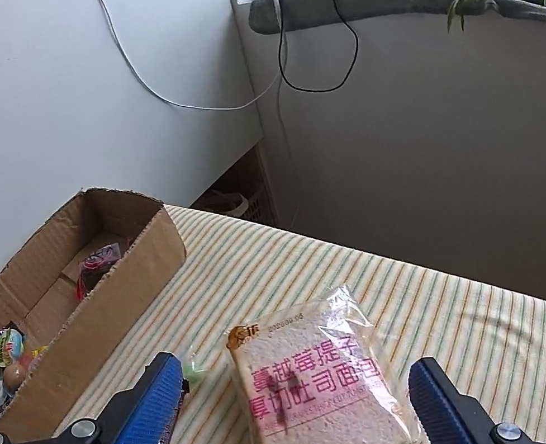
The distance between the lens and the point at x=175, y=344 is 9.7 in.
As far as I can tell, the point at x=389, y=310 is 9.1 in from the camera.
The range from the camera to the point at x=469, y=106 is 18.5 in.
In camera coordinates, the point at x=66, y=241 has a depth of 13.8 in.
The point at x=97, y=75 sits deeper in the scene than the point at x=130, y=358, by 6.5 in.
Between the point at x=97, y=75 and the point at x=130, y=358, the distance is 15.0 in.
Relative to the camera, the point at x=81, y=374 sits at a depth of 8.7 in.
